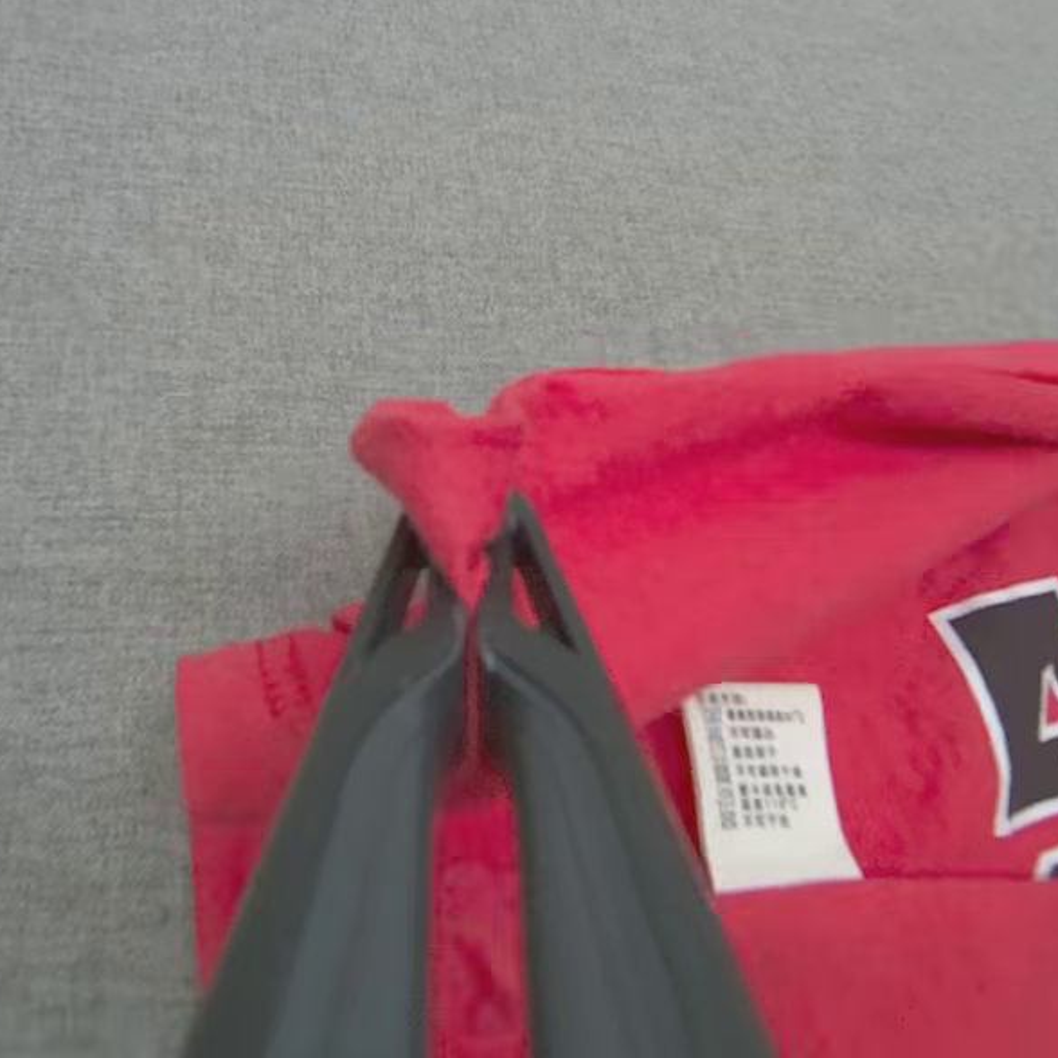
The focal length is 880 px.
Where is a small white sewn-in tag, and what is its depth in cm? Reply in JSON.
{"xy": [751, 722], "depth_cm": 15.0}
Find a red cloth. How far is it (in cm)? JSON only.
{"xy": [790, 502], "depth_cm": 16.9}
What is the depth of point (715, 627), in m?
0.152
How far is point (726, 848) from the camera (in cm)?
13.6
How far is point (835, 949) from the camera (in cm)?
13.2
